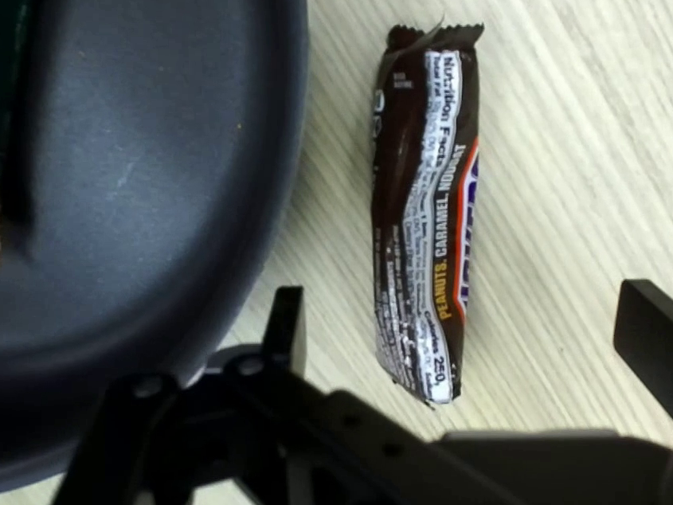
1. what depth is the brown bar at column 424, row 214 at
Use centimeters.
18.6
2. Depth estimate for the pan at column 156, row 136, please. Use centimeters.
20.6
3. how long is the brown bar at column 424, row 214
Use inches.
4.6
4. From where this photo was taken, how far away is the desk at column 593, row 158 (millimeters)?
199
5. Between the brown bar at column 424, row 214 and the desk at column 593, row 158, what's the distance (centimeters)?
6.4
